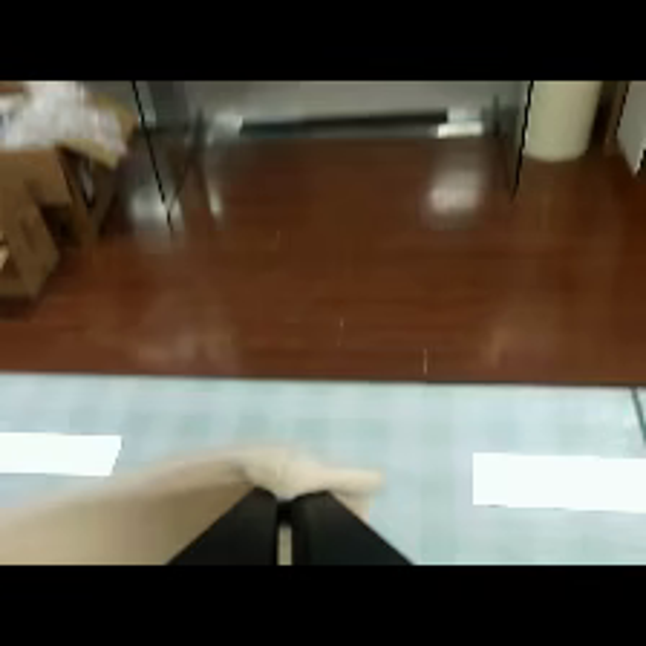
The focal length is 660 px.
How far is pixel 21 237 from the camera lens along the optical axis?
6.922ft

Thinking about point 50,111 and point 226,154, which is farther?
point 226,154

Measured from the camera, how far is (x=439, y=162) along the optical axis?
2.721 metres

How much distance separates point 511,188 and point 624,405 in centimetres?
194.6

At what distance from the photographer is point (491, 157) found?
107.02 inches

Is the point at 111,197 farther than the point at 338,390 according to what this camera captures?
Yes

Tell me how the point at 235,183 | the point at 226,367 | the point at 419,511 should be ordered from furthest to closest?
1. the point at 235,183
2. the point at 226,367
3. the point at 419,511

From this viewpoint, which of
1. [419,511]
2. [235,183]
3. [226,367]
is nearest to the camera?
[419,511]

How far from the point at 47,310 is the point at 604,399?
6.123 ft

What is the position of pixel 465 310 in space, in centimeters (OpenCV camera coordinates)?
(57.9, -15.4, 206.7)

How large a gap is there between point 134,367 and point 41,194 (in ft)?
2.152

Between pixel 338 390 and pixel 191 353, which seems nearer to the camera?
pixel 338 390

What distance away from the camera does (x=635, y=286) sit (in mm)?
2075

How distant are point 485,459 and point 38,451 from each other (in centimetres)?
54.3

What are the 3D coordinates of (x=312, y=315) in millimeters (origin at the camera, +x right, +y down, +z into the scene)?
(103, -139, 2108)

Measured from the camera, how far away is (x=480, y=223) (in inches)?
94.03

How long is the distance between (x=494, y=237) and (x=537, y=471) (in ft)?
5.715

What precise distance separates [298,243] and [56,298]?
87.0cm

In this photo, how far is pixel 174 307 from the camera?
2.194 metres

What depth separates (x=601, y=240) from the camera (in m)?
2.256

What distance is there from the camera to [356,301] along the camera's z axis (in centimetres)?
213.8

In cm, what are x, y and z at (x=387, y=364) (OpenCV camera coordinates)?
(31.3, 1.6, 192.7)

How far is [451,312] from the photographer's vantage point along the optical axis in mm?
2060
